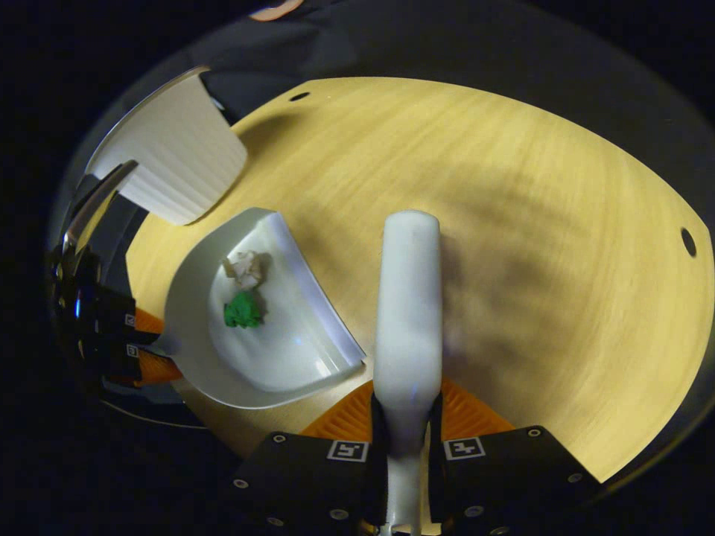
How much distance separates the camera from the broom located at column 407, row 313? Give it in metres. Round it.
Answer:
Roughly 0.12 m.
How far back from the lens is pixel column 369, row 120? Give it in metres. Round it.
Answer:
Roughly 0.28 m.
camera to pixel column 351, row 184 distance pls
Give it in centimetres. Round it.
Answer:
Roughly 24 cm.
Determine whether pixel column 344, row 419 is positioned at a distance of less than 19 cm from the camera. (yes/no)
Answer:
Yes.
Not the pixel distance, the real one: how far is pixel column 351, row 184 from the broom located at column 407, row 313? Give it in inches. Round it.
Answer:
Roughly 7 in.
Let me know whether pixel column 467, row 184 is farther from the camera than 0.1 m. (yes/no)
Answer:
Yes.
